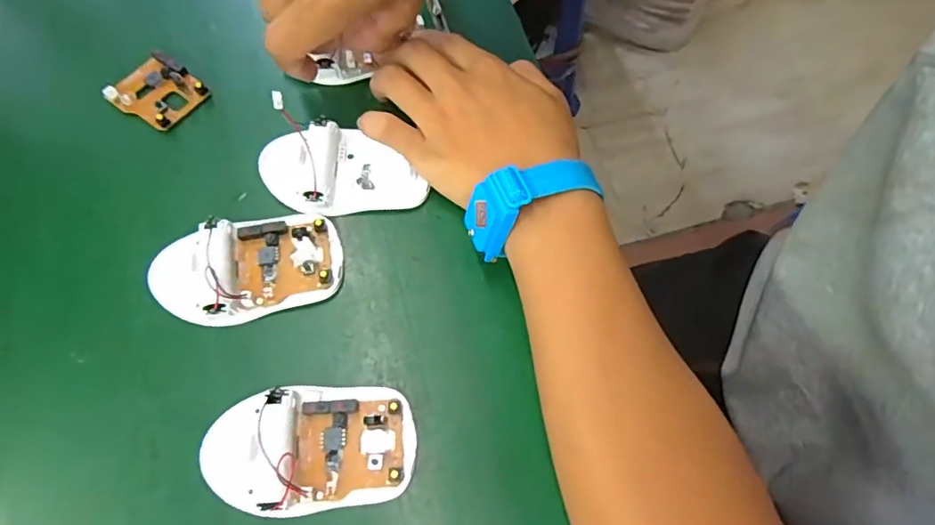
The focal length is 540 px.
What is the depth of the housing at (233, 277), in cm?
29.2
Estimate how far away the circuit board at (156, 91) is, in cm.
34.0
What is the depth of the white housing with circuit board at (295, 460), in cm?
25.6
